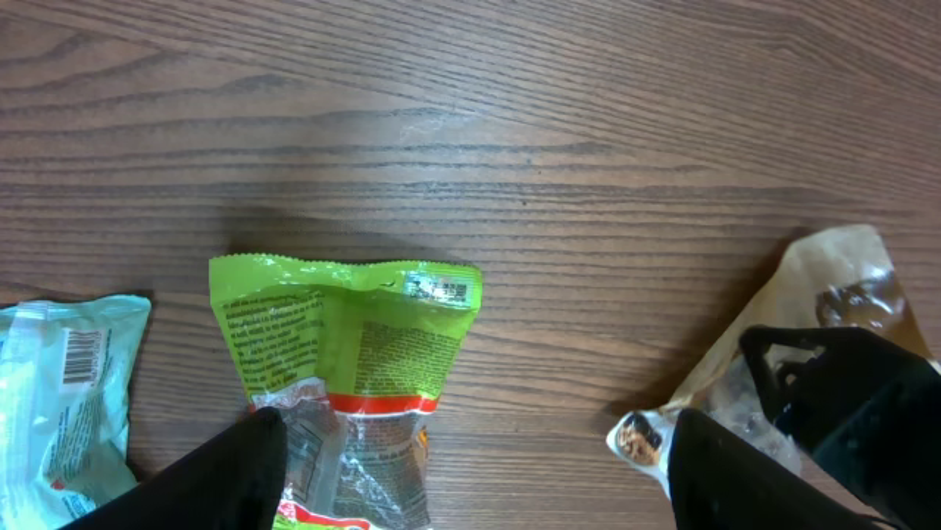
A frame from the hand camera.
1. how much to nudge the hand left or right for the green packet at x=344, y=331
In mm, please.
64 mm to the left
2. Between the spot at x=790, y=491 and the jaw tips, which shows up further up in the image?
the jaw tips
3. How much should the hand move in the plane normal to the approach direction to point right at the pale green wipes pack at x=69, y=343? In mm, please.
188 mm to the left, 58 mm down
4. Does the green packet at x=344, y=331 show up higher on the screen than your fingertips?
yes
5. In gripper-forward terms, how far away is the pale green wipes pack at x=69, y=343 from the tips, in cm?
about 11.1 cm
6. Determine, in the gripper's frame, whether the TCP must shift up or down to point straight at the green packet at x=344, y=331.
down
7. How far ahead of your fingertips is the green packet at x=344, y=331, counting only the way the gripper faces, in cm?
about 13.3 cm
